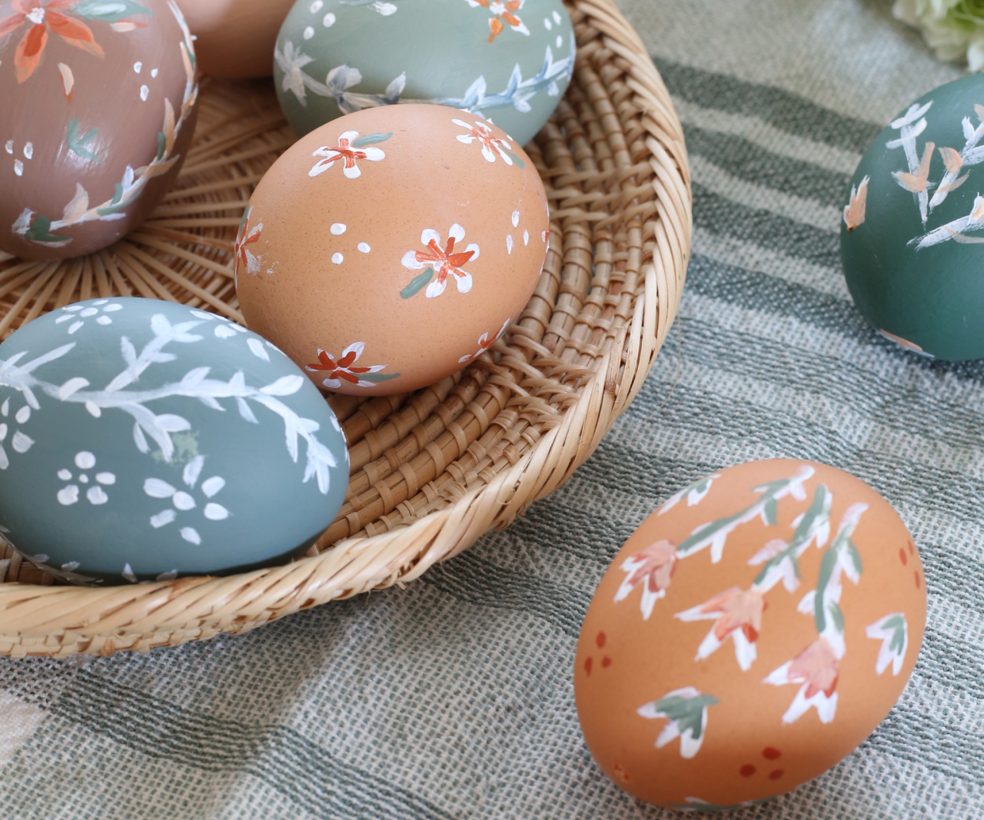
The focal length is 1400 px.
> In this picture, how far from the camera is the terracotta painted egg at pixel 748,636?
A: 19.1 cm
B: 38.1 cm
A
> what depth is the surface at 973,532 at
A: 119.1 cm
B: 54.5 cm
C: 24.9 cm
C
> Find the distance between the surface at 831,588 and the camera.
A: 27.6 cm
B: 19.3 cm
B
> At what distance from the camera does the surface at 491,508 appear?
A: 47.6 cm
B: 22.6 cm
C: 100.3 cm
B
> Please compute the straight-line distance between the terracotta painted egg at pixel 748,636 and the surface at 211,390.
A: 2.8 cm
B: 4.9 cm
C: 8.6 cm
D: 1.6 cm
C
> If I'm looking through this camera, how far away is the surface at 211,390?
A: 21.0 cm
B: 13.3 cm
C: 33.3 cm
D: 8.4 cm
A
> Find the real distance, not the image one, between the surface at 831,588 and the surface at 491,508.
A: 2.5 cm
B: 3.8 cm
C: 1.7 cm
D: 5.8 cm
D
